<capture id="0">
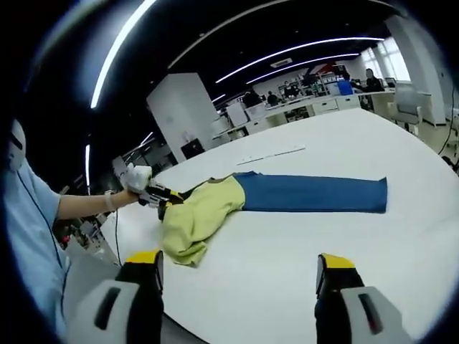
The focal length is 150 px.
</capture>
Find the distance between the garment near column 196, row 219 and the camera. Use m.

0.360 m

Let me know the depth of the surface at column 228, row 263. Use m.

0.222 m

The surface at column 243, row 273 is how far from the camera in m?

0.195 m

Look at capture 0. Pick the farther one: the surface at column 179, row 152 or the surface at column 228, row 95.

The surface at column 228, row 95

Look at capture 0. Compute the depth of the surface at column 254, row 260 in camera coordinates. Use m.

0.208 m

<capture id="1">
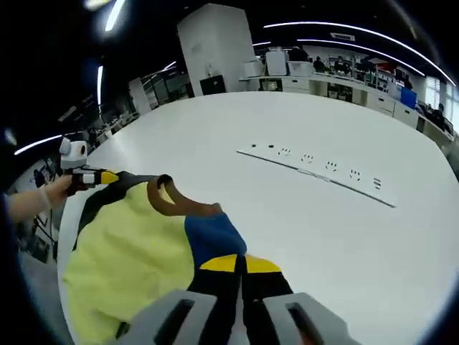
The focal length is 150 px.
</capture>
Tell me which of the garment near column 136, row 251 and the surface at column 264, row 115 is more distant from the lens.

The surface at column 264, row 115

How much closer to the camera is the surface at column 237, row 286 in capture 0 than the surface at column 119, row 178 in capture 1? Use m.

0.088 m

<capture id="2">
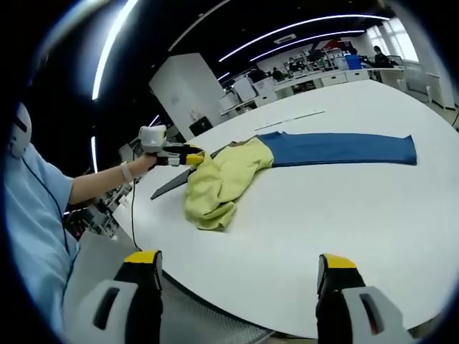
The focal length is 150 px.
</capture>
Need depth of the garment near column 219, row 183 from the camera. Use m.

0.329 m

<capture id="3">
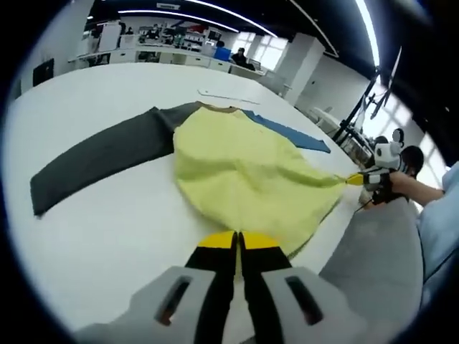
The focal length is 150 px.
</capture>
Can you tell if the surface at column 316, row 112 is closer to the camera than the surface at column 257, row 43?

Yep

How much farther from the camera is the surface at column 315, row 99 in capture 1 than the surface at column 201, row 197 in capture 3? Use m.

0.346 m

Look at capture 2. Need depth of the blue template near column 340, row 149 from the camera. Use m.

0.231 m

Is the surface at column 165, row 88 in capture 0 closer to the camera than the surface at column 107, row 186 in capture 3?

Nope

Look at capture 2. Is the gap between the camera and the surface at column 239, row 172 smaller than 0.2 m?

Nope

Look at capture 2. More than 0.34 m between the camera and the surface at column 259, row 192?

Nope

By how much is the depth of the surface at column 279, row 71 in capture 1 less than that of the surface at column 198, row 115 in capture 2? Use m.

1.100 m

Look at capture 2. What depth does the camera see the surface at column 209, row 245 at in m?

0.225 m

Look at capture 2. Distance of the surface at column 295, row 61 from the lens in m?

3.838 m

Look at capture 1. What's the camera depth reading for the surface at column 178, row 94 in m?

4.176 m

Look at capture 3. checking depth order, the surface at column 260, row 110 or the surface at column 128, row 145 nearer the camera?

The surface at column 128, row 145

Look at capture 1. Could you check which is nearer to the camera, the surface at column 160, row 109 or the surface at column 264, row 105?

The surface at column 264, row 105

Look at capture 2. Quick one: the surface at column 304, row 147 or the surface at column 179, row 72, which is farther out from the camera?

The surface at column 179, row 72

